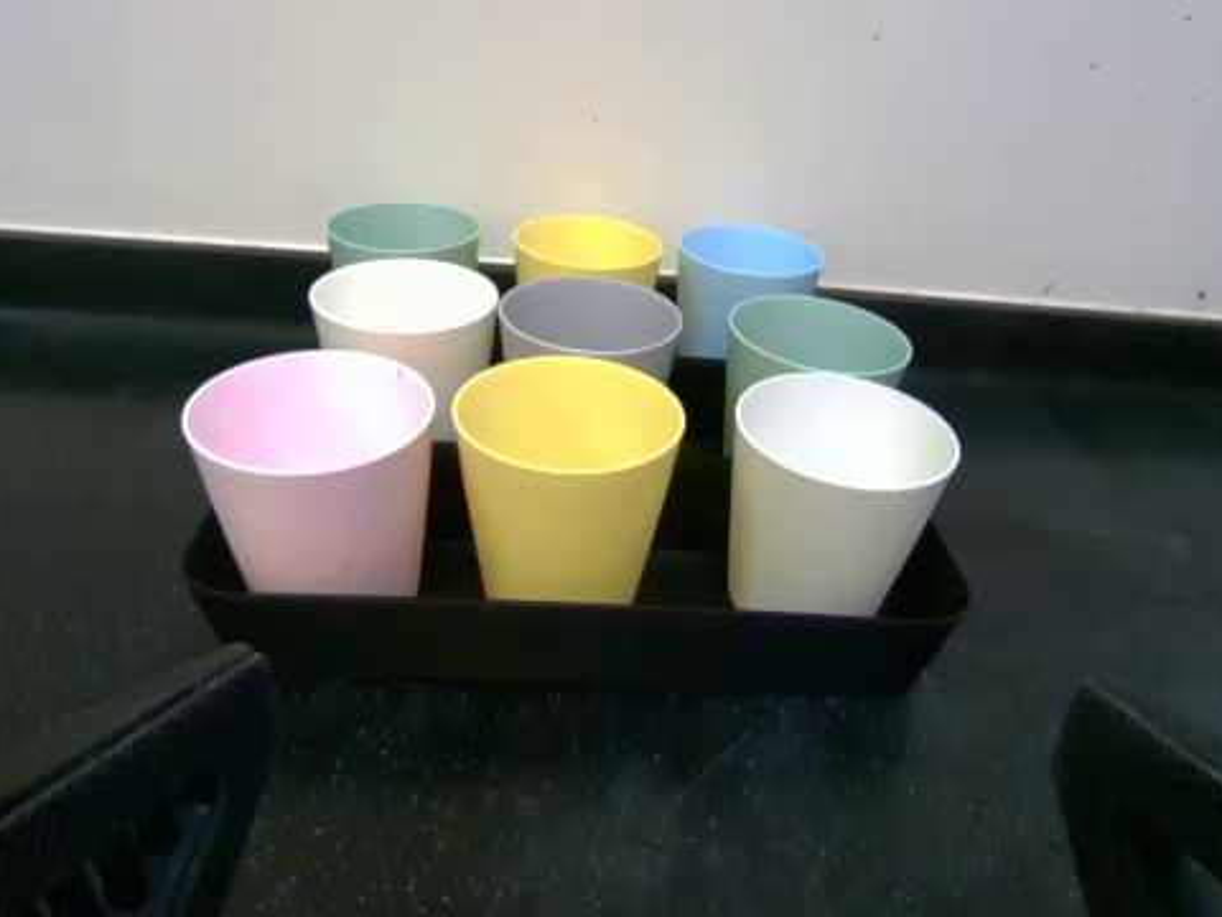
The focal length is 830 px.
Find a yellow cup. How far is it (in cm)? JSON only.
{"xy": [571, 421], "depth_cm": 30.1}
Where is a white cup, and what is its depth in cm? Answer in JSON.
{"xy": [841, 449], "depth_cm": 31.0}
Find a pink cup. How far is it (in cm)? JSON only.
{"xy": [311, 421], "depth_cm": 27.8}
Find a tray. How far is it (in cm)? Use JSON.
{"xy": [673, 640], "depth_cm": 26.5}
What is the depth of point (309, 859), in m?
0.23
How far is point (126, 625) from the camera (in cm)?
29.2
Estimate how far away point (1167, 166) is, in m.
0.47
